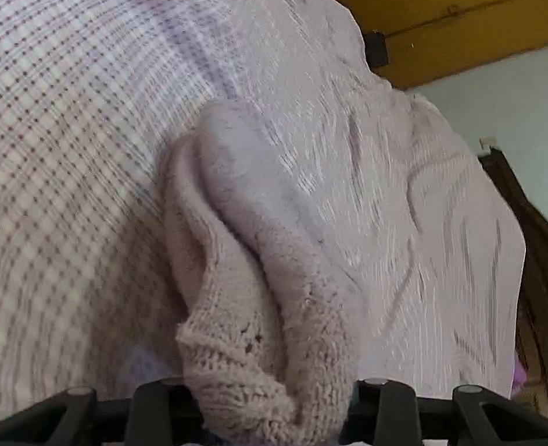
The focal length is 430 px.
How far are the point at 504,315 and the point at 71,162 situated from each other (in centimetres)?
125.5

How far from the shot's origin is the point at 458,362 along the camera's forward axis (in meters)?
0.92

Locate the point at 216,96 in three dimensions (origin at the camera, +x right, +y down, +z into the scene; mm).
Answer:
(-43, -97, 321)

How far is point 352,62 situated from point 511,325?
0.92 metres

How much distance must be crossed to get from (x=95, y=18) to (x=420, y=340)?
654mm

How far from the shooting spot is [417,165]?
4.195ft

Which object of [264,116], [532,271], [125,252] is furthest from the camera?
[532,271]

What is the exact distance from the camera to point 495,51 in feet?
8.79

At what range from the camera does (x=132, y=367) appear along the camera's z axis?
0.16 metres

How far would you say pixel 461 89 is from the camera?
8.922ft

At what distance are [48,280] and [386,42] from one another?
3.02 meters

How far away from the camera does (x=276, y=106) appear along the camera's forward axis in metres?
0.45

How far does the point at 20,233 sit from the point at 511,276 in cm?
137.4

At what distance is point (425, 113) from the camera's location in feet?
5.01

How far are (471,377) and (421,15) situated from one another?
97.01 inches

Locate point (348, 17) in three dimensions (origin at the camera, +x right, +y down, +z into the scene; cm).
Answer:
(26.0, -72.3, 139.0)

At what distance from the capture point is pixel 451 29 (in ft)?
8.60

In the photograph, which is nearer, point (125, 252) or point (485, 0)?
point (125, 252)

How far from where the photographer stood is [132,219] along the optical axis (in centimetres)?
19.3

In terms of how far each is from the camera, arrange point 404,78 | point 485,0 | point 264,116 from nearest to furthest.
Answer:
point 264,116 < point 485,0 < point 404,78

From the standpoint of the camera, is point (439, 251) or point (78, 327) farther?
point (439, 251)

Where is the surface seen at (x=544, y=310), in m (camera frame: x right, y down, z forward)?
(1.066, 0.316, 1.446)

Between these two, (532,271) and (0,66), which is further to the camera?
(532,271)
